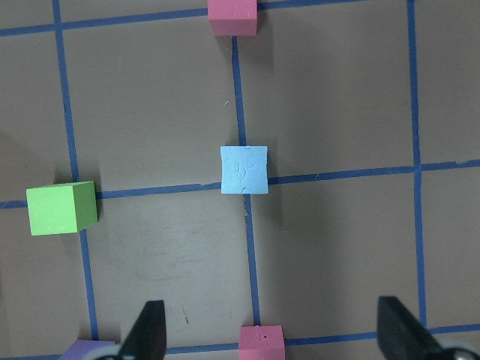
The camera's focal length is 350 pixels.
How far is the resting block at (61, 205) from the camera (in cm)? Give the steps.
Actual span ≈ 6.1 cm
Endpoints: (59, 184), (64, 232)
Span in pixels = √((64 − 59)² + (232 − 184)²) = 48 px
Distance from the camera = focal length × actual span / span in pixels = 350 × 6.1 / 48 = 44.5 cm
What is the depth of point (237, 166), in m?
0.43
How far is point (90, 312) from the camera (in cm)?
51.2
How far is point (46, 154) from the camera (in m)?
0.49
